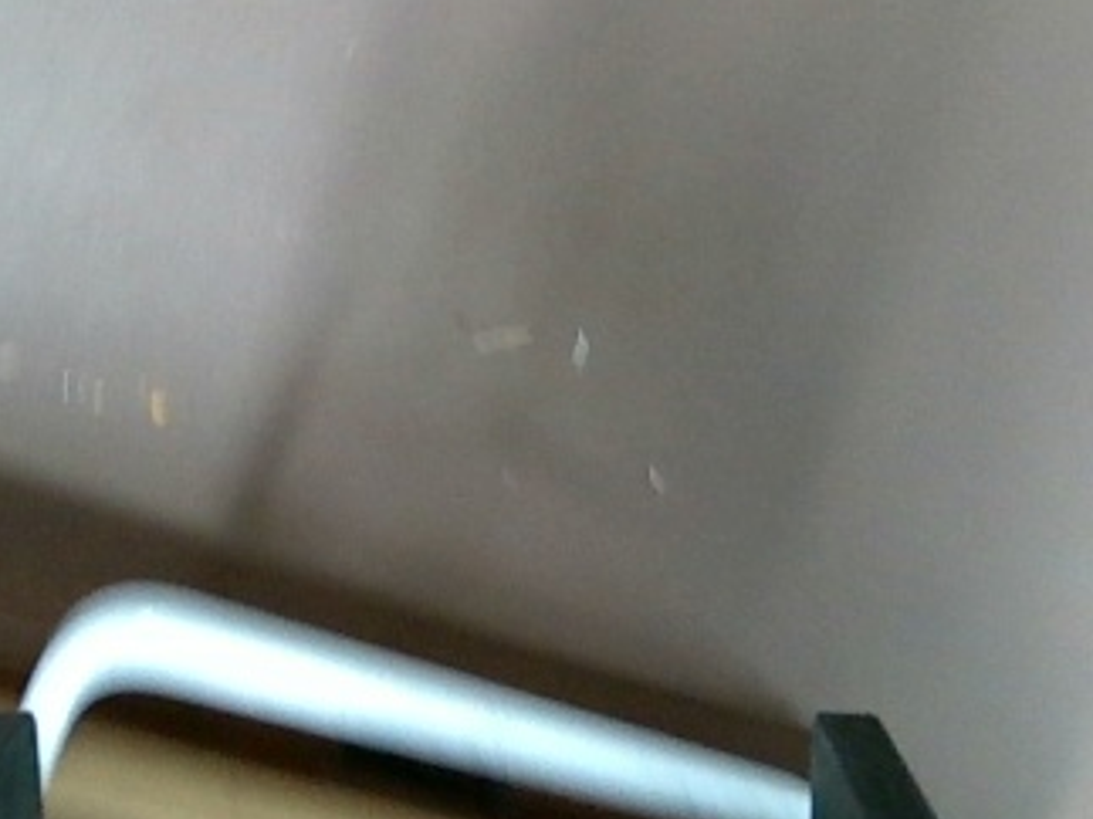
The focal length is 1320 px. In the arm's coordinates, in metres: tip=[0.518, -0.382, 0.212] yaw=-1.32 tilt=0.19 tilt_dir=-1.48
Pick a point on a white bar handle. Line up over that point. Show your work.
White bar handle: at (434, 705)
Where the gripper would land: (334, 382)
Error right in the image ≈ 0.010 m
Error up in the image ≈ -0.030 m
Image right, in the arm's axes = (cos(yaw), sin(yaw)) = (cos(-1.32), sin(-1.32)) = (0.248, -0.969)
Image up, in the arm's axes = (-sin(yaw), cos(yaw)) = (0.969, 0.248)
Move = error right × image right + error up × image up = 0.010 × (0.248, -0.969) + (-0.030) × (0.969, 0.248) = (-0.027, -0.017) m
New position = tip + move = (0.518, -0.382) + (-0.027, -0.017) = (0.491, -0.399) m
Distance to move = √((-0.027)² + (-0.017)²) = 0.032 m
Lined up before the move (within 0.02 m)? 0.032 ≥ 0.02, so no
